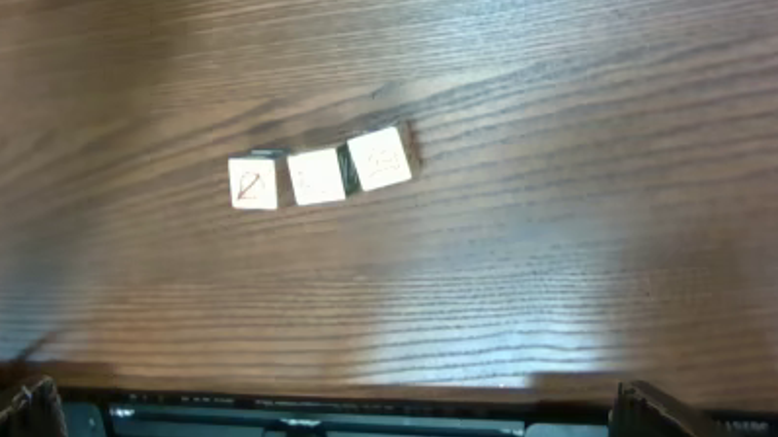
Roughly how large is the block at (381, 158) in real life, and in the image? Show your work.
Real span ≈ 3.3 cm
Endpoints: (356, 166), (412, 149)
Apparent span = √((412 − 356)² + (166 − 149)²) = 59 px
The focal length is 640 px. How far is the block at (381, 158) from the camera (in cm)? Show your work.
Depth = focal length × real span ÷ apparent span = 640 × 3.3 ÷ 59 = 35.8 cm
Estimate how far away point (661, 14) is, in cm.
31.9
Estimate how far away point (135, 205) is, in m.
0.450
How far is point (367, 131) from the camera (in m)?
0.383
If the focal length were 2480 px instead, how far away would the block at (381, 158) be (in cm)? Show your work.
Depth = focal length × real span ÷ apparent span = 2480 × 3.3 ÷ 59 = 138.7 cm
